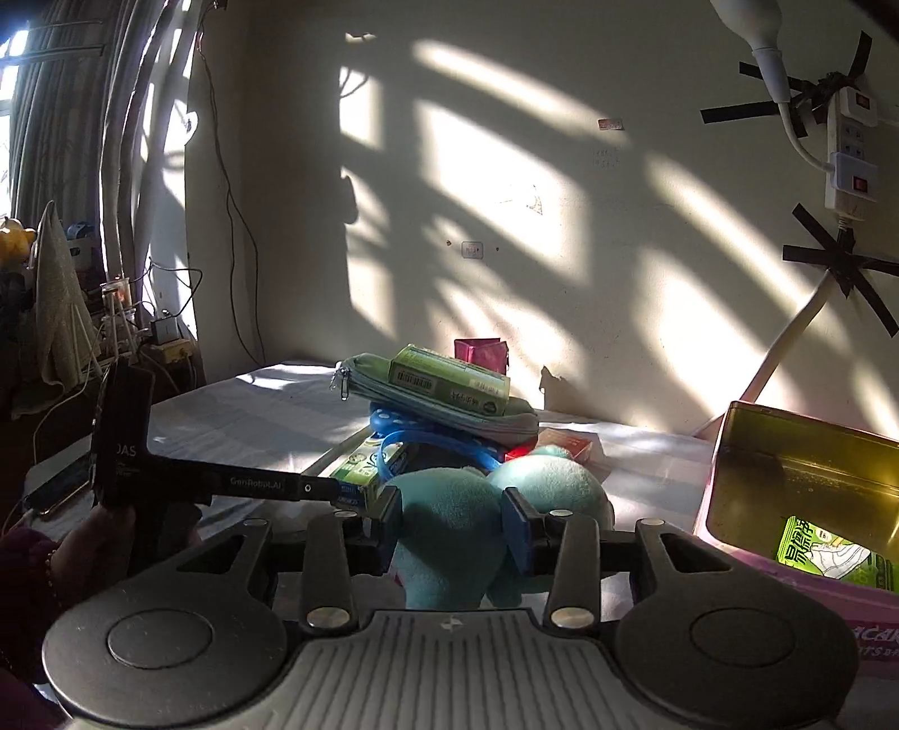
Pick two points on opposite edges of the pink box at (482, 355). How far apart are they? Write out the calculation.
Physical size ≈ 7.2 cm
Edges: (454, 354), (507, 356)
Size in the image = √((507 − 454)² + (356 − 354)²) = 53 px
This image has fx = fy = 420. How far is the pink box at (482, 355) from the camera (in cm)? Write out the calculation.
Depth = focal length × physical size ÷ size in the image = 420 × 7.2 ÷ 53 = 57.1 cm
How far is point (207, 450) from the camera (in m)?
0.45
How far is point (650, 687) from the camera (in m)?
0.04
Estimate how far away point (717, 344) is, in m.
0.43
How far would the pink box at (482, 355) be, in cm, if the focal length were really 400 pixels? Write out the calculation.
Depth = focal length × physical size ÷ size in the image = 400 × 7.2 ÷ 53 = 54.3 cm
